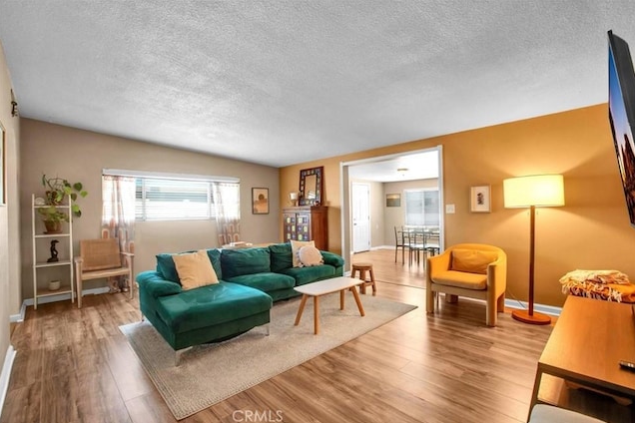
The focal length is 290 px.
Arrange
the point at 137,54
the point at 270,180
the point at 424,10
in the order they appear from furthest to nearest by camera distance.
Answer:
the point at 270,180
the point at 137,54
the point at 424,10

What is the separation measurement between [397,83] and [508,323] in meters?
2.79

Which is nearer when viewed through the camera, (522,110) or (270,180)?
(522,110)

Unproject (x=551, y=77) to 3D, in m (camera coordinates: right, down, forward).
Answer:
(2.07, -1.18, 2.55)

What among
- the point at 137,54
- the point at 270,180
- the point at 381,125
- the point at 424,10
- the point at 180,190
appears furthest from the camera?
the point at 270,180

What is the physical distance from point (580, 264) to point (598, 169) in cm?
105

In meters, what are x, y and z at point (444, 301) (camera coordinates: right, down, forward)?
(1.73, 1.23, 3.94)

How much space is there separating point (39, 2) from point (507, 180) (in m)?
4.35

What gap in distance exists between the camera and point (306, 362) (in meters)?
2.40

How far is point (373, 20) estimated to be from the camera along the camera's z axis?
1.93 metres

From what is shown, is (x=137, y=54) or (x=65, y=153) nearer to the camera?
(x=137, y=54)

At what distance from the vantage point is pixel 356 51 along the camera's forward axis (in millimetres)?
2282

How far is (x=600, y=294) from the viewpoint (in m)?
2.65

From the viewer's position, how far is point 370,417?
69.1 inches

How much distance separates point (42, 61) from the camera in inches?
105

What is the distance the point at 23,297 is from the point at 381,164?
6.26m

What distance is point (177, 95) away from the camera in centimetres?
323

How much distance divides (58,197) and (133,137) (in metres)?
1.44

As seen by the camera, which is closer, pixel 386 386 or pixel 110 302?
pixel 386 386

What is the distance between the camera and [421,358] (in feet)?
7.96

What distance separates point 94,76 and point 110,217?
266cm

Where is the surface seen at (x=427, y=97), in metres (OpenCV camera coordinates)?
(1.16, -1.20, 3.03)

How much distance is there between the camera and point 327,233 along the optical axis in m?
5.90
